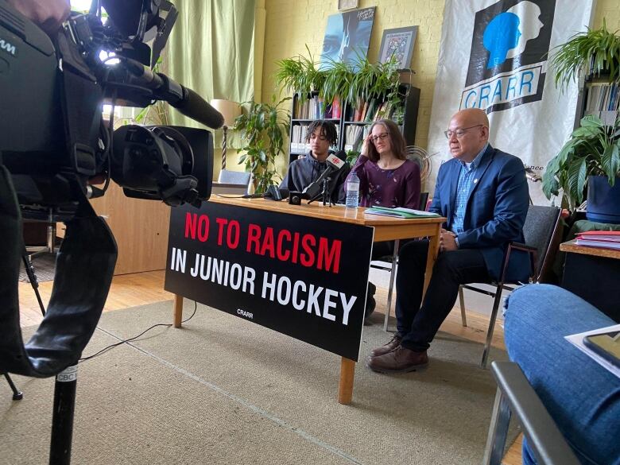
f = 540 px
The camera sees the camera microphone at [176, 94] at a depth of one hundred seven centimetres.
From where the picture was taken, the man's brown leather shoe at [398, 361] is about two hundred six centimetres away.
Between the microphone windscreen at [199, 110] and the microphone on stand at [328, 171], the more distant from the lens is the microphone on stand.
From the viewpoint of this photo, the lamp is four hundred thirty-five centimetres away.
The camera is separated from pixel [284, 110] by four hundred forty-nine centimetres.
